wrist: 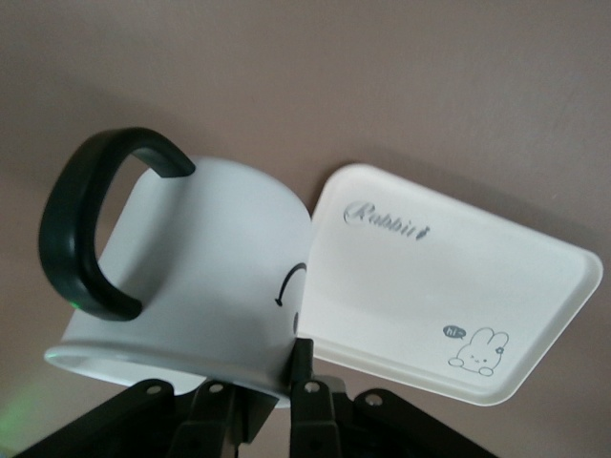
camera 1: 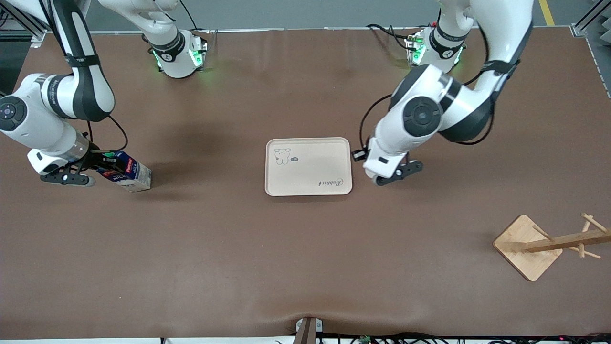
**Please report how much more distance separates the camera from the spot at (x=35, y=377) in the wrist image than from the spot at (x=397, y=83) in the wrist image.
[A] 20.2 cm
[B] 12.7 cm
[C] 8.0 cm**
B

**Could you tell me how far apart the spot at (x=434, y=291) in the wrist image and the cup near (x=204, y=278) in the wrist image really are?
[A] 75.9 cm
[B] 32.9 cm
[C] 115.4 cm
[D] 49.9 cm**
B

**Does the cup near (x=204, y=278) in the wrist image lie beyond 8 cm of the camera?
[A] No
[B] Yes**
B

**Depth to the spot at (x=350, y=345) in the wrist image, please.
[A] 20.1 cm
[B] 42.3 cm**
B

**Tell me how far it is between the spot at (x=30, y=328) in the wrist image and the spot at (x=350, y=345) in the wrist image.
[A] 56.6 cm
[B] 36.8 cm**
B

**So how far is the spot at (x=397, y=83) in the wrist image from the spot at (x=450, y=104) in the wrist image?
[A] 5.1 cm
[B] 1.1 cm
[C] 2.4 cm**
A

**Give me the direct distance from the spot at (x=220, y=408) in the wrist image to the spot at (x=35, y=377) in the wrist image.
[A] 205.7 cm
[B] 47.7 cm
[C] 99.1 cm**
B

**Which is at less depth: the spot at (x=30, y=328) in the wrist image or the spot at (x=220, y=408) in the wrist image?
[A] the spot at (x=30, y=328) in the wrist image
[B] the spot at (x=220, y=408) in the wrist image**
B

